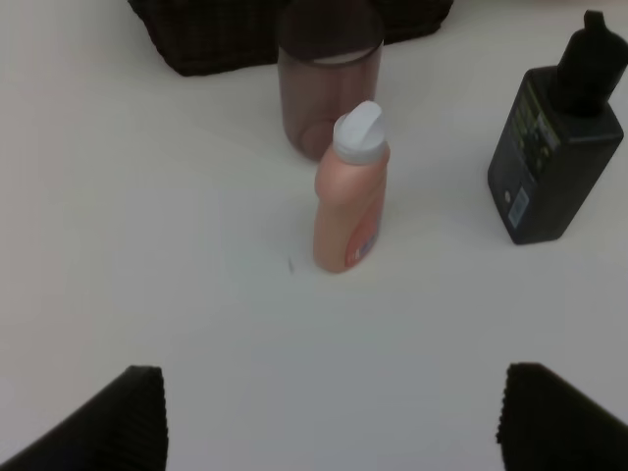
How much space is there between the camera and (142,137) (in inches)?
17.89

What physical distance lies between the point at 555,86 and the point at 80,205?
313 mm

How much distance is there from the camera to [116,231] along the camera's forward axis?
0.409 meters

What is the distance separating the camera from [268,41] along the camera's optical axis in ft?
1.591

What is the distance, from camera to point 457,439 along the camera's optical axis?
1.136 ft

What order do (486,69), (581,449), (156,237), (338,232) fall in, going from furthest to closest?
(486,69), (156,237), (338,232), (581,449)

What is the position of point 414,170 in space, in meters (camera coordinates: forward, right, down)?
(0.452, 0.076, -0.048)

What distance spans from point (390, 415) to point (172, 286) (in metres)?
0.159

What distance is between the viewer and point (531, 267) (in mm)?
411

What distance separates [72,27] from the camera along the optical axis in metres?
0.513

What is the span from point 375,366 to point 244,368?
8.0cm

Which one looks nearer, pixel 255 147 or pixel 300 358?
pixel 300 358

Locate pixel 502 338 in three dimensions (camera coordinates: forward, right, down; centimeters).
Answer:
(38.2, 12.0, 6.6)

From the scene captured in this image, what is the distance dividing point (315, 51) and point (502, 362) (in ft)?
0.734

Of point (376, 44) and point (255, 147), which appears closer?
point (376, 44)

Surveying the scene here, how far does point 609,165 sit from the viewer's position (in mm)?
466

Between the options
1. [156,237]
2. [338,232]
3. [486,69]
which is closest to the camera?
[338,232]

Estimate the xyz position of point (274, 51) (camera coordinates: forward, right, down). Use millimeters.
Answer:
(495, -33, -150)

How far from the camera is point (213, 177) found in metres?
0.438

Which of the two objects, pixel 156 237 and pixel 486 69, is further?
pixel 486 69

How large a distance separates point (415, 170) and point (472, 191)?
0.045 m

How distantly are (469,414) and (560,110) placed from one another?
0.181 metres

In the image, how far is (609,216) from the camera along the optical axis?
439 millimetres
